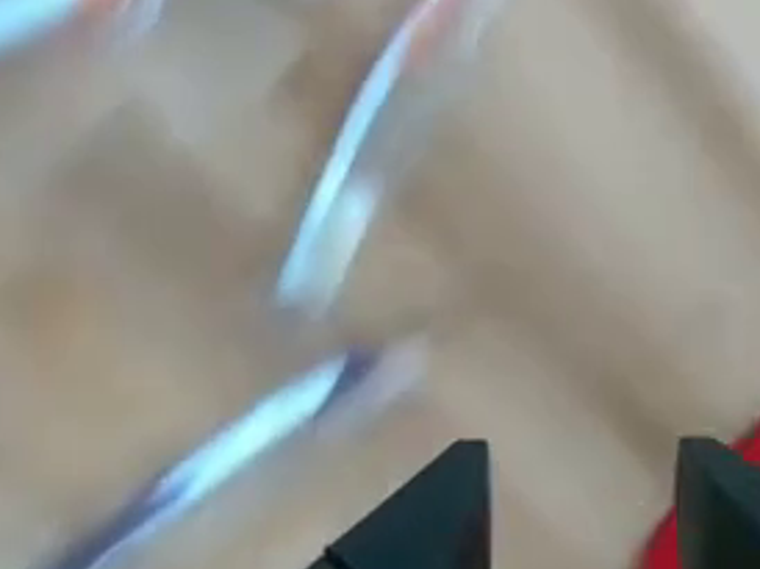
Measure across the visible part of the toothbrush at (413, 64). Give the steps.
Real span ≈ 2.0 cm
Opposite edges: (383, 47), (448, 85)
Span in pixels = √((448 − 383)² + (85 − 47)²) = 75 px
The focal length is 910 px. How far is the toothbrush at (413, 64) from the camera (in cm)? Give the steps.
Distance = focal length × real span ÷ span in pixels = 910 × 2.0 ÷ 75 = 24.3 cm
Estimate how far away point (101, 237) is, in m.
0.229
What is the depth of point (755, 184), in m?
0.279
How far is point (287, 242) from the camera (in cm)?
24.1
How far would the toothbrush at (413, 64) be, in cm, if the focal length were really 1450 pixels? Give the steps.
Distance = focal length × real span ÷ span in pixels = 1450 × 2.0 ÷ 75 = 38.7 cm
